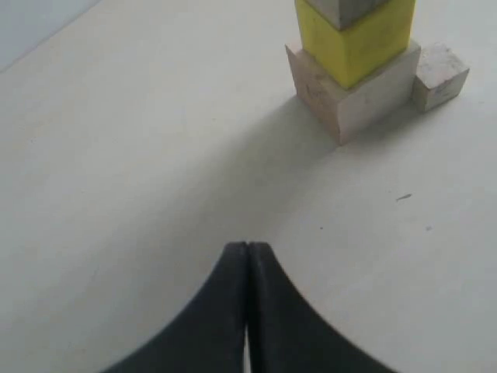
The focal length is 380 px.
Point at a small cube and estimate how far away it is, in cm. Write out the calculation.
Location: (443, 73)
Edge pixels: (433, 107), (448, 48)
Size in the image = √((448 − 433)² + (107 − 48)²) = 61 px
Physical size ≈ 5.3 cm
Depth = focal length × physical size ÷ size in the image = 380 × 5.3 ÷ 61 = 33.0 cm
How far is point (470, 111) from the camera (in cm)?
35.4
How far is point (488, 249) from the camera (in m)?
0.307
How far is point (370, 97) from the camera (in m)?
0.326
